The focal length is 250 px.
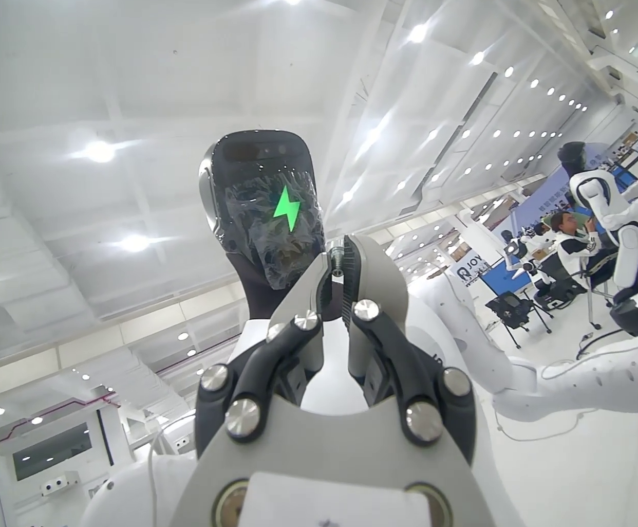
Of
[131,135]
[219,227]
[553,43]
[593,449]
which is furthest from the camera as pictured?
[553,43]

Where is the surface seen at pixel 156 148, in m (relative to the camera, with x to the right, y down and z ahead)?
(-2.094, -1.495, 3.143)

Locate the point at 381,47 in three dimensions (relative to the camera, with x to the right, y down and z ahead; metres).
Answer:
(0.935, -3.158, 3.318)

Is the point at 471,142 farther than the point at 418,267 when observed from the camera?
No

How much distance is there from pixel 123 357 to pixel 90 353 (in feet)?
1.641

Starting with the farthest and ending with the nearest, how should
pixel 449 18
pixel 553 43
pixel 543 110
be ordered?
pixel 543 110
pixel 553 43
pixel 449 18

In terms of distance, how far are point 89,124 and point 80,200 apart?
1025 millimetres

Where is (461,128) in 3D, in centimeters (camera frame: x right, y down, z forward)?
(318.1, -296.8, 505.6)

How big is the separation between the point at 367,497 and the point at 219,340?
6420 mm

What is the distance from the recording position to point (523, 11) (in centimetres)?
350.2

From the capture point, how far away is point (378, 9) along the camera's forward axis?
2940 mm

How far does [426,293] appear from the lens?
0.427 metres

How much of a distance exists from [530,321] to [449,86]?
429.0 centimetres

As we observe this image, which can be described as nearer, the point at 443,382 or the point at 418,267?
the point at 443,382

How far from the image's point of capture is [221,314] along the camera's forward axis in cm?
516.1

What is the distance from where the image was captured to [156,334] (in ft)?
14.654

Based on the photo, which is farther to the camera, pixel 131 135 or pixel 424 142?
pixel 424 142

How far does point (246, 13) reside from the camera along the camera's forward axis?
2.551 m

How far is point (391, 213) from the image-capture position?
614.8 centimetres

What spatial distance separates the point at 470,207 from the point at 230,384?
25.712 ft

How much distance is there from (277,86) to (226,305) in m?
3.837

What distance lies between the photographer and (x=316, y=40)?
9.839 feet

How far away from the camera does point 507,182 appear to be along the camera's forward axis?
265.62 inches
